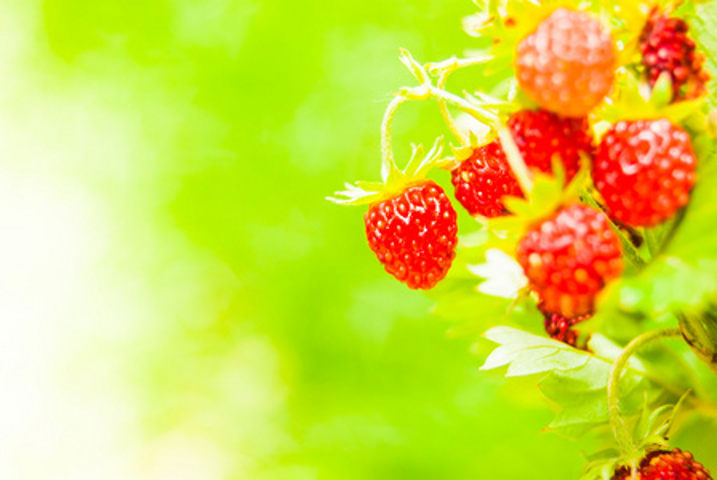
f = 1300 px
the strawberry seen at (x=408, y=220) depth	171 mm
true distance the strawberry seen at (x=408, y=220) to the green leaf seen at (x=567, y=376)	35 mm
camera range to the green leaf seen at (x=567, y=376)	185 mm
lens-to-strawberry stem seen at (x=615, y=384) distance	158 mm
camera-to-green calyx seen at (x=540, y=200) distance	138 mm
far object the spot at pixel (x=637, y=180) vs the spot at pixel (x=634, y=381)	The spot at pixel (x=634, y=381)
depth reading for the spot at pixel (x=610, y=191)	140 mm
